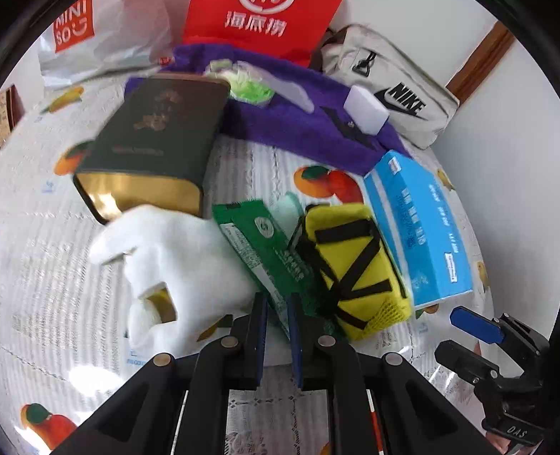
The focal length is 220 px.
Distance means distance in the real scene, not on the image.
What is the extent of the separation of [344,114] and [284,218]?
0.258 metres

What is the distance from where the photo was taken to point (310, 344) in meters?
0.074

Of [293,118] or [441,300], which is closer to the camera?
[441,300]

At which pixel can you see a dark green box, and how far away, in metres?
(155,138), 0.096 metres

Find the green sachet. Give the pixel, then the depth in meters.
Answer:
(259, 242), 0.134 meters

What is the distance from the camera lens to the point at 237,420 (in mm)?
93

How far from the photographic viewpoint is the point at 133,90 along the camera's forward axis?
0.114m

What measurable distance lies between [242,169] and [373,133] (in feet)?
0.784

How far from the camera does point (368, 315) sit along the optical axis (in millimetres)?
123

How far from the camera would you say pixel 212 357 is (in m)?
0.064

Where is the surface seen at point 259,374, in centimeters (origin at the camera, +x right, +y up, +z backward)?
(-0.7, -4.9, -6.1)

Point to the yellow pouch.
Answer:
(355, 267)

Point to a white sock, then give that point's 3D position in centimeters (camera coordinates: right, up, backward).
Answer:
[173,260], at (-5.4, -1.6, -10.1)

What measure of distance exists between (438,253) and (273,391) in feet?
0.545

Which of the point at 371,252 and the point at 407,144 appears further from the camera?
the point at 407,144

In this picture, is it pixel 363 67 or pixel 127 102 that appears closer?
pixel 127 102

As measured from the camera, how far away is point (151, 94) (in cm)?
11.3

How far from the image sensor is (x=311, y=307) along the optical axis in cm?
13.0

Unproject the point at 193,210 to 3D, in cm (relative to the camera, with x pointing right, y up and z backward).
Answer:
(-4.8, 1.0, -11.6)

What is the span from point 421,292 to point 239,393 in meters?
0.158

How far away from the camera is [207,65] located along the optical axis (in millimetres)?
253
